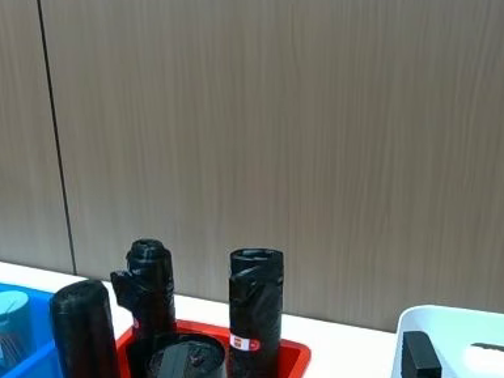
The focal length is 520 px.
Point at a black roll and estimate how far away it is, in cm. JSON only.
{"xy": [254, 267], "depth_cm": 41.8}
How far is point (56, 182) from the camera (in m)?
0.71
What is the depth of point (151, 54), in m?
0.61
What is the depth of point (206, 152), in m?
0.62
